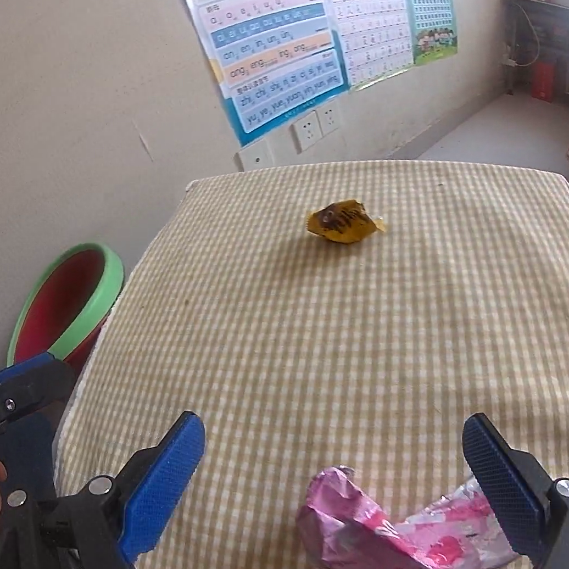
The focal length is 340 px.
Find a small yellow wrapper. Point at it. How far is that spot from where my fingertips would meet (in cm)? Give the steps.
Where the fingertips would meet: at (335, 418), depth ≈ 12.9 cm
Small yellow wrapper: at (342, 222), depth ≈ 32.3 cm
Ahead = object depth − fingertip depth = 32.3 − 12.9 = 19.4 cm
Right of the fingertips ≈ 0.9 cm
Down from the fingertips ≈ -13.9 cm
Straight-line distance = √(ahead² + right² + down²) = √(19.4² + 0.9² + (-13.9)²) = 23.9 cm
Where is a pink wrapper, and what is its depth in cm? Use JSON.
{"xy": [452, 541], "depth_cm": 15.9}
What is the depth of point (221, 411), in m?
0.252
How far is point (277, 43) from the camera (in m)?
0.570
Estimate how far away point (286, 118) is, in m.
0.720
